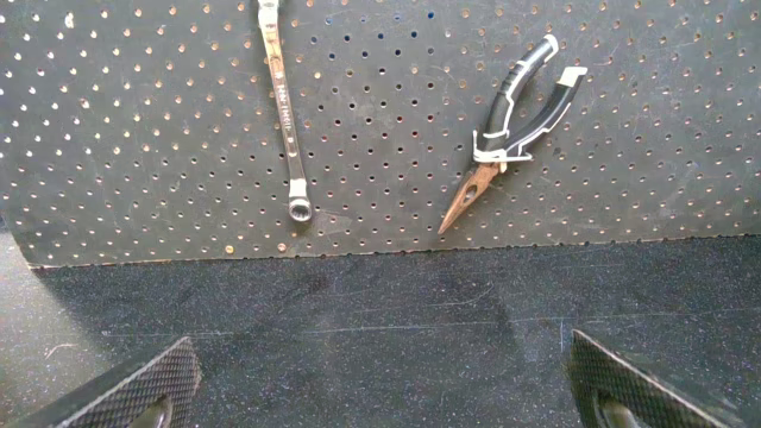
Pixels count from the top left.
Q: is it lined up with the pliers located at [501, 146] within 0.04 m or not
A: no
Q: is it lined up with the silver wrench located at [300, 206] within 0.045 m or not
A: no
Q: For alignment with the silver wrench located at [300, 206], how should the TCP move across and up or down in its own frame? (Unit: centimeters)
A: left by 7.8 cm, down by 7.0 cm
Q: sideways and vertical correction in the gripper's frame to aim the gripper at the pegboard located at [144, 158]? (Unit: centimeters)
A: left by 21.8 cm, down by 3.2 cm
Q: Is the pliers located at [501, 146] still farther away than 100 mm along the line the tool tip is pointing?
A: yes
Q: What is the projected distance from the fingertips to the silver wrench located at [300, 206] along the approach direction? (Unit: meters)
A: 0.230 m
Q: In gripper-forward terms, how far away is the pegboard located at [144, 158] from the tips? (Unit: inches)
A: 9.5 in
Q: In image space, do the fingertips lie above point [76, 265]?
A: no
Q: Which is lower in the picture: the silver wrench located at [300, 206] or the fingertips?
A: the fingertips
